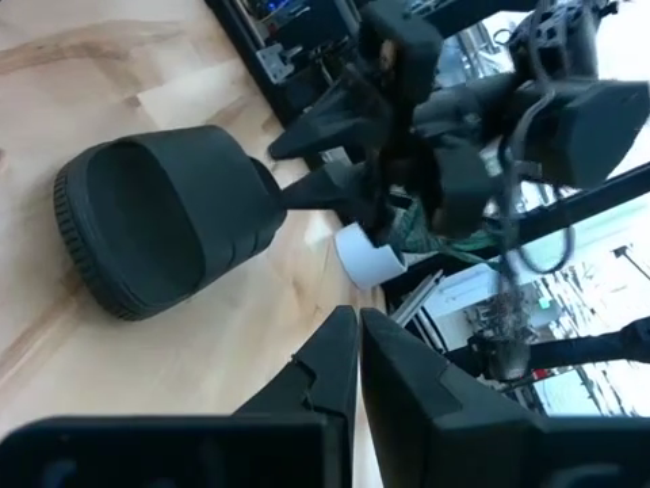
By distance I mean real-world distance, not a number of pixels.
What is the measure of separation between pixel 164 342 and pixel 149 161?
0.342 ft

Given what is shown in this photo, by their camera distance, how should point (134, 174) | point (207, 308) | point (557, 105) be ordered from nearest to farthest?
point (134, 174) < point (557, 105) < point (207, 308)

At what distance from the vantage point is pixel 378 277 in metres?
0.656

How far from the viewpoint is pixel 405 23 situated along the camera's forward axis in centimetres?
25.3

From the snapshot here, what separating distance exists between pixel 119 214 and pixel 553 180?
26.1 centimetres

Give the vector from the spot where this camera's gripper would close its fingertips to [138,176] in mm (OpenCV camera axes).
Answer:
(-107, -56, 122)

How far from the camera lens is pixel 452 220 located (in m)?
0.290

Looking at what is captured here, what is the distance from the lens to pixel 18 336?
7.12 inches

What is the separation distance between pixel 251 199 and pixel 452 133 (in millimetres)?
147

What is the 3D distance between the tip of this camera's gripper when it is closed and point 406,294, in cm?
66.7

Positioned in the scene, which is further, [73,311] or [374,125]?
[374,125]

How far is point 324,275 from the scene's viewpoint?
553 millimetres

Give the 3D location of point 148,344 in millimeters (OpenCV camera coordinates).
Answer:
(-100, 57, 244)

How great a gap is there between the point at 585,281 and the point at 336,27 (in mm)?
4310

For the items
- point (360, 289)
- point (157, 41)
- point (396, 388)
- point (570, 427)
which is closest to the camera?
point (570, 427)

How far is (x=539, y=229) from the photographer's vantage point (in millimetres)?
667

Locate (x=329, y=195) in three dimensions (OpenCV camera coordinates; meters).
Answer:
(0.003, -0.036, 0.328)

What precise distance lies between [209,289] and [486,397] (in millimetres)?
277

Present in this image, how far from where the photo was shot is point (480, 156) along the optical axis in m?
0.301

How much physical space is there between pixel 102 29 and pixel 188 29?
166mm

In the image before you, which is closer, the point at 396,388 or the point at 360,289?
the point at 396,388

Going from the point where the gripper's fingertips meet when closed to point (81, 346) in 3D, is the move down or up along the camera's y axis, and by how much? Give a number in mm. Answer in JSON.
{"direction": "down", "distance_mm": 29}

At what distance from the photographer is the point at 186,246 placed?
9.39 inches

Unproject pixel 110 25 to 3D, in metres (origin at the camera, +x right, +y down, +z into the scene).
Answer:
(-0.169, -0.172, 0.342)

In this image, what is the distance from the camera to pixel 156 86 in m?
0.367

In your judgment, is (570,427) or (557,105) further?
(557,105)

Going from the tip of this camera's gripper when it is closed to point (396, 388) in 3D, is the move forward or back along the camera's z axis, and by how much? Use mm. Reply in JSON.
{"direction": "back", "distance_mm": 37}
